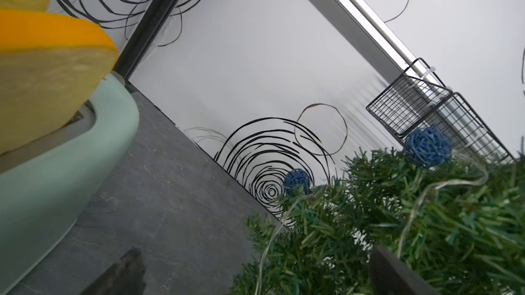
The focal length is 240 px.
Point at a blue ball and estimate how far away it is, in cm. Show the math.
Position in the image: (428, 146)
Endpoints: (415, 162), (441, 133)
Size in pixels = √((441 - 415)² + (162 - 133)²) = 39 px
Physical size ≈ 2.9 cm
Depth = focal length · physical size / size in pixels = 240 · 2.9 / 39 = 17.8 cm
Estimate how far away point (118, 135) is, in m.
0.189
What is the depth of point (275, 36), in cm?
51.4
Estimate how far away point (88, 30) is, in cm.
10.4
